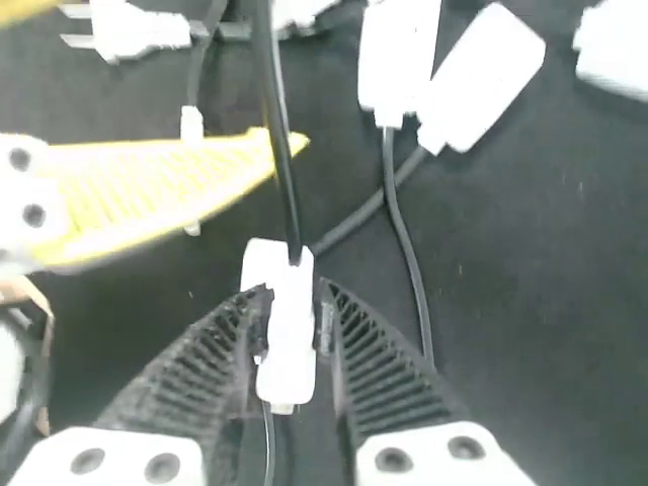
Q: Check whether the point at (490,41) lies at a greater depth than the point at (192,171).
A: yes
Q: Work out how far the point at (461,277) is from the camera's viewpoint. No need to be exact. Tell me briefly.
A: Looks like 230 mm.
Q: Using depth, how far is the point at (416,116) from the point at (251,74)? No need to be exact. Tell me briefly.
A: 81 mm
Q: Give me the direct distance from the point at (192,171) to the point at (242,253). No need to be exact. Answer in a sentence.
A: That's roughly 124 mm.
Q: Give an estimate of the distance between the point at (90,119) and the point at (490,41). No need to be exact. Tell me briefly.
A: approx 184 mm
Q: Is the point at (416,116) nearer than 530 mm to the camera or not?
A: yes
